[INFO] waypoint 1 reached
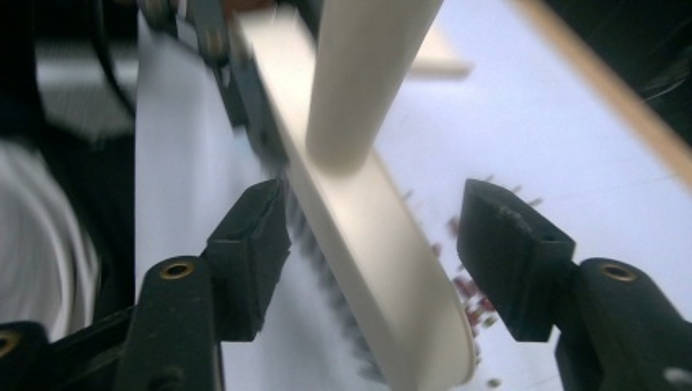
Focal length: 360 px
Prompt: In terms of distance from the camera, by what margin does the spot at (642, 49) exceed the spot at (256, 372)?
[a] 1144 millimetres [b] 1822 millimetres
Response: a

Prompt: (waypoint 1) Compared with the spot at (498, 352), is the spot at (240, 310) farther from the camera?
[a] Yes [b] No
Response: b

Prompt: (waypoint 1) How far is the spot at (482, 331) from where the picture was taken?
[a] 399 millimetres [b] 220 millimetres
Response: b

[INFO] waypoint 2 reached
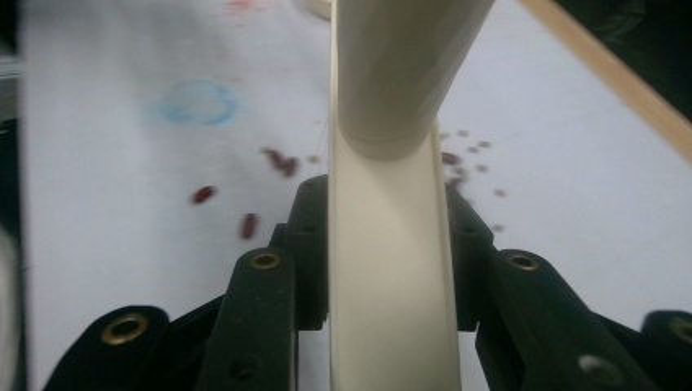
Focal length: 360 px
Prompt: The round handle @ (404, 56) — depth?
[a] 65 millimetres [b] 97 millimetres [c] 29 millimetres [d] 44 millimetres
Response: a

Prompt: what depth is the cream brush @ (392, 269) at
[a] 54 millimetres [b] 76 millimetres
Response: b

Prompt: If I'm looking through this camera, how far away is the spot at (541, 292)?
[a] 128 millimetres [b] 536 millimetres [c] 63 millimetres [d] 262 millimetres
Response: c

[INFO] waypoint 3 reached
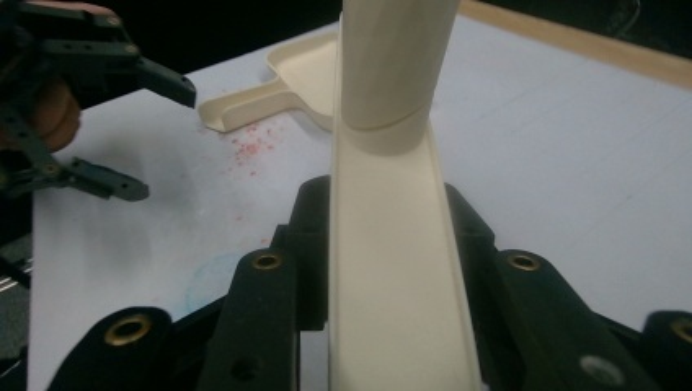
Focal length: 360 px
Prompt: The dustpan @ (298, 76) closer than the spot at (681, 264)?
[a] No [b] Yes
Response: a

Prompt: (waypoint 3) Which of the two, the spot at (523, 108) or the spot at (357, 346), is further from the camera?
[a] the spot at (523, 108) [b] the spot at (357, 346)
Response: a

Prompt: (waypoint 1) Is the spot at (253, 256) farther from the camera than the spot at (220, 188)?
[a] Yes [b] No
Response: b

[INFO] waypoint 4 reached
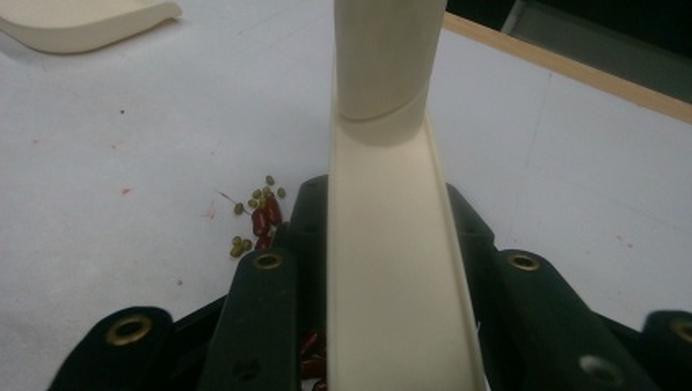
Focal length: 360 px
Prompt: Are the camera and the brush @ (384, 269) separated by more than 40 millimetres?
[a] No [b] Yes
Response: b

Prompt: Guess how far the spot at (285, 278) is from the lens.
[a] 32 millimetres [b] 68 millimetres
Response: b

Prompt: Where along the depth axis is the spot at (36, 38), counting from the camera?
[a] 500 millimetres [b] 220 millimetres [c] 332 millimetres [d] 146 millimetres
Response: b

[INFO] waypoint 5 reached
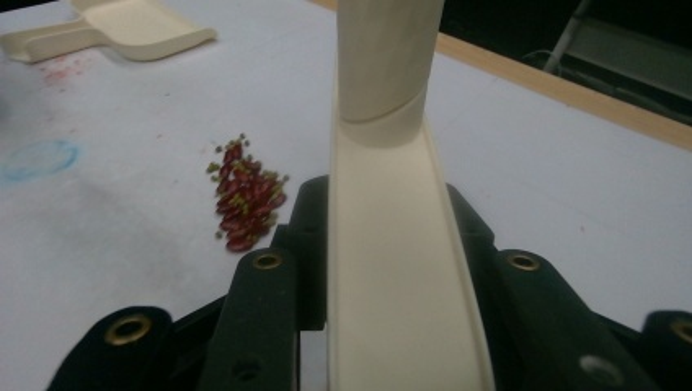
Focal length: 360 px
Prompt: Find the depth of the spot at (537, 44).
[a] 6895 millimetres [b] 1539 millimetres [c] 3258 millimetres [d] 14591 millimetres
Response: b

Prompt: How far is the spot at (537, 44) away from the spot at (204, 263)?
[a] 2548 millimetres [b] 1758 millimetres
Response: b

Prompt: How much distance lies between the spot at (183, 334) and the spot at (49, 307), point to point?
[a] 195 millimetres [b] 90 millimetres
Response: a

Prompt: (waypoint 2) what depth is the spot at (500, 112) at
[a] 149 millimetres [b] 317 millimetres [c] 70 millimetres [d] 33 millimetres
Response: b

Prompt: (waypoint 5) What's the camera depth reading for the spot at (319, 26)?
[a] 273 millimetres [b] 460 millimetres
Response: b

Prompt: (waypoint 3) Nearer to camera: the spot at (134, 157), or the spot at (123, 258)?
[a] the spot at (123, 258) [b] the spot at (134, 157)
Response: a

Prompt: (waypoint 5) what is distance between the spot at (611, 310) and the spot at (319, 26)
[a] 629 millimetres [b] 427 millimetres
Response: b

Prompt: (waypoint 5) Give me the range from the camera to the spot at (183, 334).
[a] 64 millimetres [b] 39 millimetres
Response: a

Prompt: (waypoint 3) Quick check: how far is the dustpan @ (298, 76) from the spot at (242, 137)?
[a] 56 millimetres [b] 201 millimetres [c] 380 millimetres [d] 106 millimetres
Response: d

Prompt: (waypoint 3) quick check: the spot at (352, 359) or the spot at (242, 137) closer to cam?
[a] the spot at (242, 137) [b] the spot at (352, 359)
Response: b

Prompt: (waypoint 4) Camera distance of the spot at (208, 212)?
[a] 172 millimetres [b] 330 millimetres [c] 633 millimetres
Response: a

